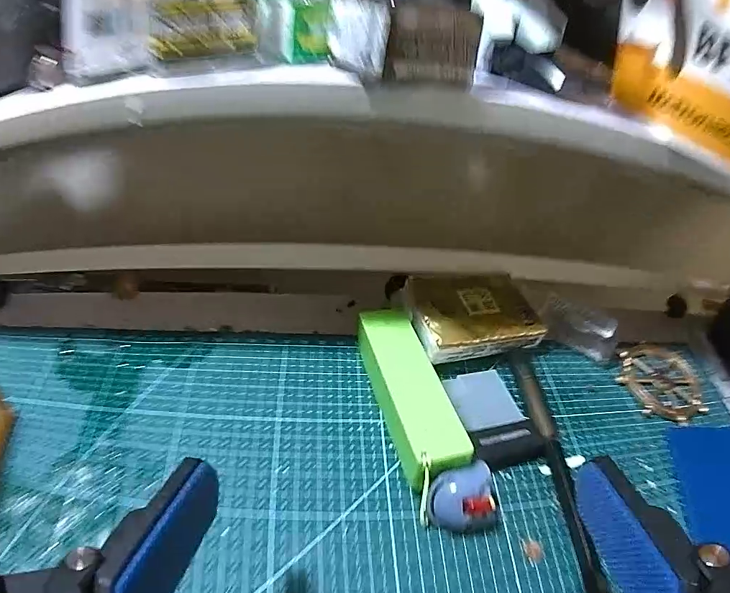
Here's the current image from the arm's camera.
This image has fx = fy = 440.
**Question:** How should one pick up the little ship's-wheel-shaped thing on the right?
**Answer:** Gently, by its outer rim

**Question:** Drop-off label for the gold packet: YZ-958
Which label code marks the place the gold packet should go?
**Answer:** YZ-958

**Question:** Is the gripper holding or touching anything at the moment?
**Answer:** No, its two fingers are open with nothing held between them.

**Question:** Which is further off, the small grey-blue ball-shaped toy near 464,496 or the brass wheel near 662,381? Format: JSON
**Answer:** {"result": "brass wheel"}

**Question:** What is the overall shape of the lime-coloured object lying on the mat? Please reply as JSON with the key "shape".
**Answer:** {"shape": "long rectangular block"}

